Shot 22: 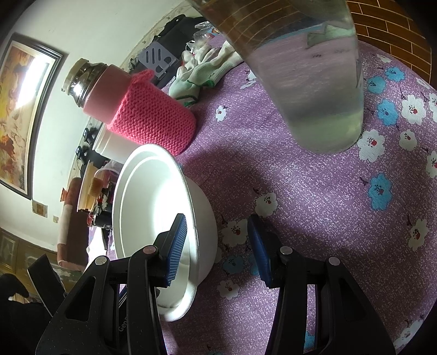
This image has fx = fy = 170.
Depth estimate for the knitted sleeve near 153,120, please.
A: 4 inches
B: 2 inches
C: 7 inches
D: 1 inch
C
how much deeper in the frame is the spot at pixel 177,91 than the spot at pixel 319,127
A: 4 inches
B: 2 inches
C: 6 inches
C
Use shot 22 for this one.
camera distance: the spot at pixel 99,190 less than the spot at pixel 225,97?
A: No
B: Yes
A
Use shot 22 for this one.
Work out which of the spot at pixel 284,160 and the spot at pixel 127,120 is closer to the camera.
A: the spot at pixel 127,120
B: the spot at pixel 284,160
B
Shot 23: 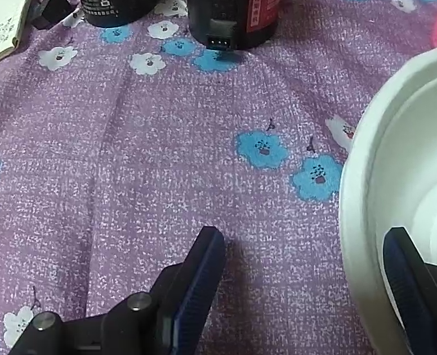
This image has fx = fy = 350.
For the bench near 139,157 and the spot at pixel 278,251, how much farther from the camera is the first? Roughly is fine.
1 inch
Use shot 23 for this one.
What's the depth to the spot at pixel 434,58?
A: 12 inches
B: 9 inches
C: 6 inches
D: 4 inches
D
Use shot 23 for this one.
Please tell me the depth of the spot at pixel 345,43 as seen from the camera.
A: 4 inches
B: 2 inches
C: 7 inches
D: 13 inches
C
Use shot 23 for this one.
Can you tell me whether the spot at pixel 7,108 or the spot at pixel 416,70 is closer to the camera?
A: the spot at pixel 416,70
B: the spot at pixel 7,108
A
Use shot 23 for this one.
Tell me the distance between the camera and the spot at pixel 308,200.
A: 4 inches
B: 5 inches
B
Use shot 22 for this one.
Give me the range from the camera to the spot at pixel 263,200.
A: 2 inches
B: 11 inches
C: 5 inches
C
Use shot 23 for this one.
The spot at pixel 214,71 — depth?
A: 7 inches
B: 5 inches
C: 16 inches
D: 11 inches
A
